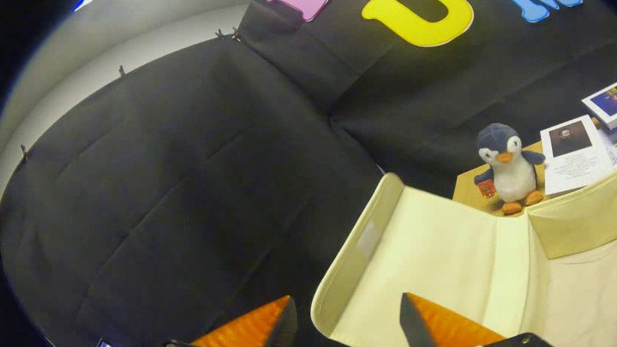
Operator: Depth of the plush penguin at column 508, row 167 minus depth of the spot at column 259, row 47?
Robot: -58.0 centimeters
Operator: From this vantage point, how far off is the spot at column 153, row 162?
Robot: 61.1 centimeters
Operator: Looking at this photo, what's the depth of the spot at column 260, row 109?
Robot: 86.6 centimeters
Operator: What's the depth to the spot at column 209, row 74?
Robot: 81.5 centimeters
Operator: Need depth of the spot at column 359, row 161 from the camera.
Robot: 101.8 centimeters
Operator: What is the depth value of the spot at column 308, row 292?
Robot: 68.2 centimeters
